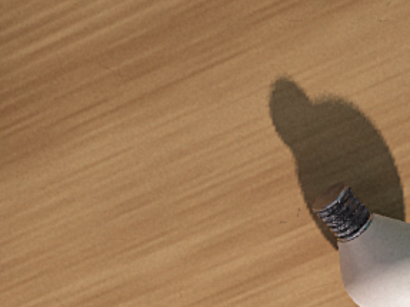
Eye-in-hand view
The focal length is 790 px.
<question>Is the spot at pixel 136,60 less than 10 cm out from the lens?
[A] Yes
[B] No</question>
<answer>B</answer>
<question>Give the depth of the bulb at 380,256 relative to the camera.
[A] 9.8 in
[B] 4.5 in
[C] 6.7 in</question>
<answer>A</answer>
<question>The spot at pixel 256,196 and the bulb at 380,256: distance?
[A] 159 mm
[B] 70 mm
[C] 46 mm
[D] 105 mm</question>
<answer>C</answer>
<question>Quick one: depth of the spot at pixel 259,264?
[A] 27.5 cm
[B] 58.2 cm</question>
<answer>A</answer>
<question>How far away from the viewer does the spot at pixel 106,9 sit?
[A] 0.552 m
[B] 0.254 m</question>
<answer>B</answer>
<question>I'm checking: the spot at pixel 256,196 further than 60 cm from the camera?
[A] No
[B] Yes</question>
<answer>A</answer>
